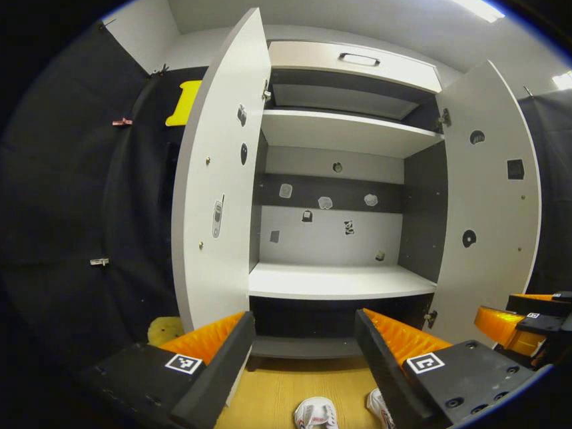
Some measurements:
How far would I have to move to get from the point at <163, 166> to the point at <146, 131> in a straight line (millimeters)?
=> Approx. 250 mm.
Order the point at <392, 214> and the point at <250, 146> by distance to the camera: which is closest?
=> The point at <250, 146>.
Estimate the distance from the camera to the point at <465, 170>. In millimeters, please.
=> Approx. 333 mm.
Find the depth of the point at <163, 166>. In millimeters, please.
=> Approx. 770 mm.
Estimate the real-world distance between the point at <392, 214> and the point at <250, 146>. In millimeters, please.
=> Approx. 555 mm.
